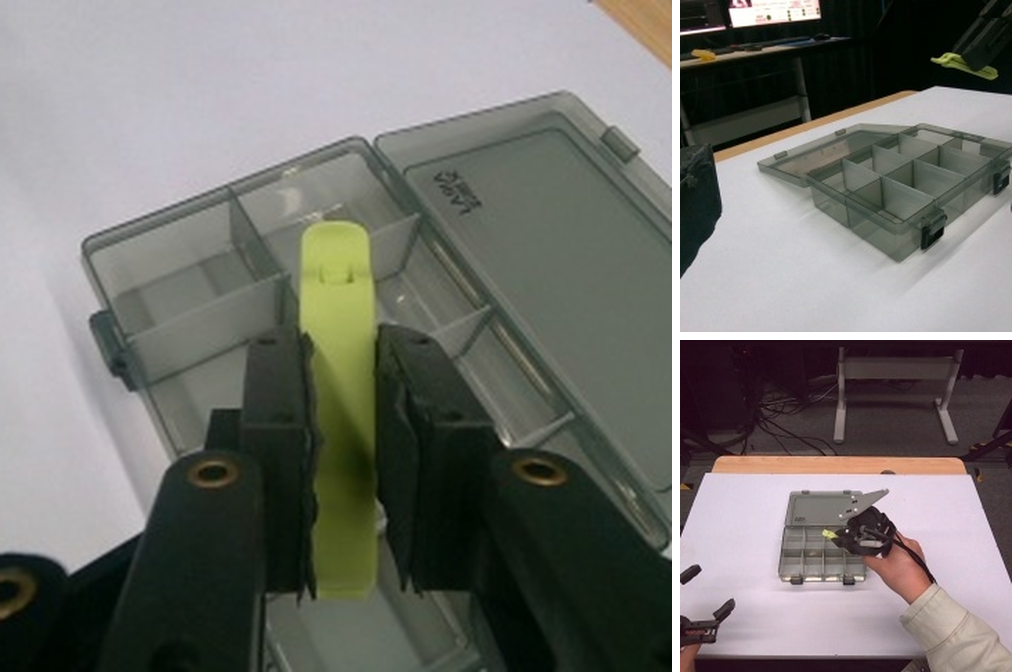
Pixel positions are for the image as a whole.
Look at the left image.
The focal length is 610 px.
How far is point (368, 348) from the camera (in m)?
0.093
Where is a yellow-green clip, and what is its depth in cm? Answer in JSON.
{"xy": [340, 407], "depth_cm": 9.3}
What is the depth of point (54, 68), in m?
0.337
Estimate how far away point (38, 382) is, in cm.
25.4
